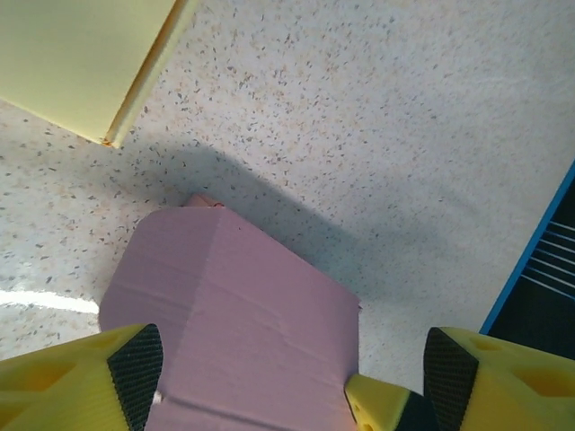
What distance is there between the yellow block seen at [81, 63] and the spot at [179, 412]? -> 14.9 centimeters
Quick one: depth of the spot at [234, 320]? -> 17.6 centimeters
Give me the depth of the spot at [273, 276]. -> 20.6 centimeters
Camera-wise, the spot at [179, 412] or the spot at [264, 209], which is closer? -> the spot at [179, 412]
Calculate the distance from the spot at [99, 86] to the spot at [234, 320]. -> 12.3 centimeters
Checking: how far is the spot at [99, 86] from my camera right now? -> 14.5 centimeters
